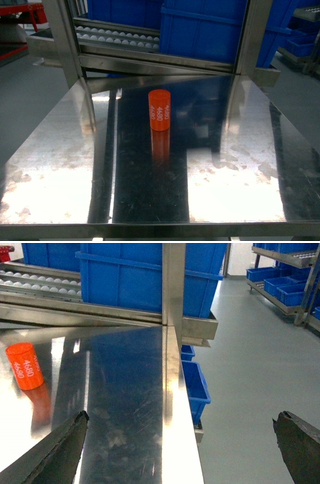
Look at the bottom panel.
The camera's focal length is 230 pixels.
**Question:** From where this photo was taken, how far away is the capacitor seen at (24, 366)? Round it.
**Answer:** 43 centimeters from the camera.

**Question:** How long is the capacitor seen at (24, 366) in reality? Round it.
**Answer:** Estimated 9 centimeters.

